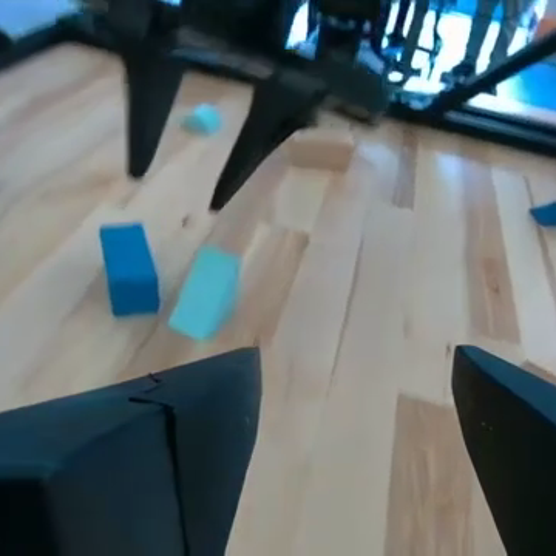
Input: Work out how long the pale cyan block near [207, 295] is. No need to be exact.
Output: 0.06 m
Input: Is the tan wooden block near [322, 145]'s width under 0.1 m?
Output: Yep
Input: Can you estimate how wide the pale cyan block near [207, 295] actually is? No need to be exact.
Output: 0.03 m
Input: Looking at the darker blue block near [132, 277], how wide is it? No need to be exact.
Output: 0.03 m
